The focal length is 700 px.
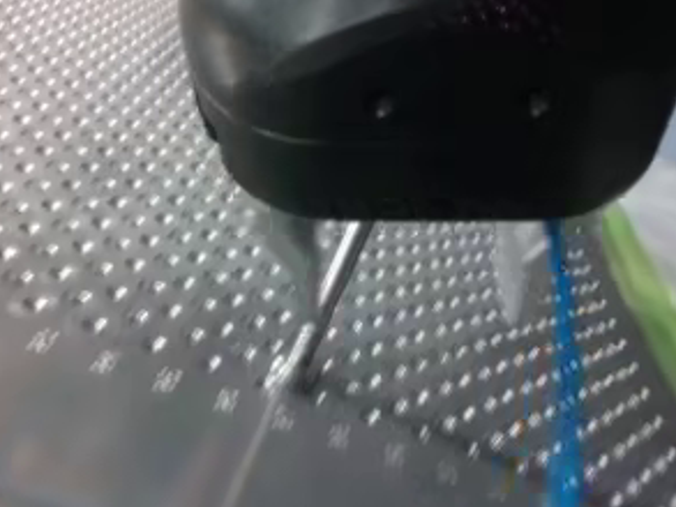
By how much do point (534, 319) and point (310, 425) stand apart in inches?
6.59

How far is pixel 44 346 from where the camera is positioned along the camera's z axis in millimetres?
221

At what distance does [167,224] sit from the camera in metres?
0.305

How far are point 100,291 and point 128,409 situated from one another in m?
0.057

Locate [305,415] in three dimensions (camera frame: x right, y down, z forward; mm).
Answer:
(-11, 55, 237)

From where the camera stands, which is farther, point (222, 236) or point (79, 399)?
point (222, 236)

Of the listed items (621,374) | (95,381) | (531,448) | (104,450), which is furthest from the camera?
(621,374)

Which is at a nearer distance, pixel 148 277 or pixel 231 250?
pixel 148 277

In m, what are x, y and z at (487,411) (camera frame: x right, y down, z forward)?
(0.060, 0.063, 0.277)

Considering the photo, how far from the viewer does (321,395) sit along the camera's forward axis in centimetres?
24.8

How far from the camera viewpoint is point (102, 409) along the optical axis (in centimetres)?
20.8

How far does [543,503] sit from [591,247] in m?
0.271

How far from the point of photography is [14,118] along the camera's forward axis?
33.6cm

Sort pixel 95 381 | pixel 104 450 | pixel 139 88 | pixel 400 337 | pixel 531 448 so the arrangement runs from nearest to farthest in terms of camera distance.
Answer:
pixel 104 450 < pixel 95 381 < pixel 531 448 < pixel 400 337 < pixel 139 88

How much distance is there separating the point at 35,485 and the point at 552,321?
0.262 m

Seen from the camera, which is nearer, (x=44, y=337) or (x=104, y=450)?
(x=104, y=450)

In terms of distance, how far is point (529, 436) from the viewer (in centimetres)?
27.3

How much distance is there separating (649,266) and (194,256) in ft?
1.129

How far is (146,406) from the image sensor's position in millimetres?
215

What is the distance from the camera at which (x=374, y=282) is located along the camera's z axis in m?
0.328

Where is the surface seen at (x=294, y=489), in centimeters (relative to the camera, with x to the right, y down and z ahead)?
(-1.3, 7.1, 20.9)

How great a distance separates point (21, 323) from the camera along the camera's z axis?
226mm

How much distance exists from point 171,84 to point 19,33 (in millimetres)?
88
